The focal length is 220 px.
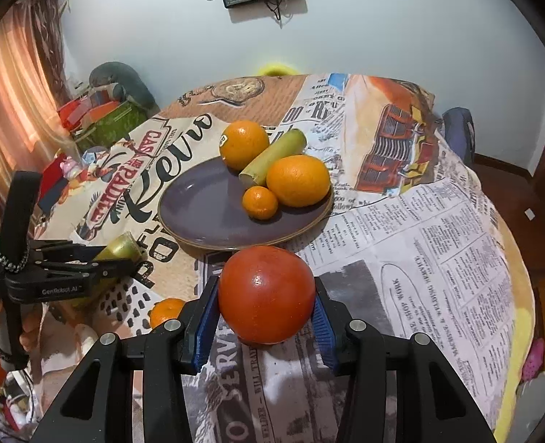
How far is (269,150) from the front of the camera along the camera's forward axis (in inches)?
10.26

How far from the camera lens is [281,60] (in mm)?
1004

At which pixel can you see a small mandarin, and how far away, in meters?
[260, 202], 0.206 meters

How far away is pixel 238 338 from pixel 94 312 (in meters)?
0.168

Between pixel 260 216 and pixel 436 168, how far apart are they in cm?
24.9

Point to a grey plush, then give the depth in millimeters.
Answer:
(135, 87), 1102 millimeters

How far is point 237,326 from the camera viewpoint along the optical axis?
9.3 centimetres

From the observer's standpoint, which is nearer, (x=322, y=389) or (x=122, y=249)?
(x=322, y=389)

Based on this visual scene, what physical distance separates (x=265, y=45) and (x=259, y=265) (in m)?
1.302

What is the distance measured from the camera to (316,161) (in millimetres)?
213

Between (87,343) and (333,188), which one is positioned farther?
(333,188)

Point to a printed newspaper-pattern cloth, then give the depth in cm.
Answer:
(432, 242), 17.4 cm

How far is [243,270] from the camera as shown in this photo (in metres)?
0.097

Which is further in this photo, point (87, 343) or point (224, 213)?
point (224, 213)

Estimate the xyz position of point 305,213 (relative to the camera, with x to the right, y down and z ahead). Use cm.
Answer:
(3.2, -0.8, 21.7)

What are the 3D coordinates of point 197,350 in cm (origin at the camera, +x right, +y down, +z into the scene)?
(-2.6, 4.5, 6.6)

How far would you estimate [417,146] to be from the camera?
0.893ft

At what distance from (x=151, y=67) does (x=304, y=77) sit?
1255 mm

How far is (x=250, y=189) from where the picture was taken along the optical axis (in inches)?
8.40

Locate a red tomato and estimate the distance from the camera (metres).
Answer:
(266, 293), 0.090 metres

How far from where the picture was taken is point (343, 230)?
0.204m
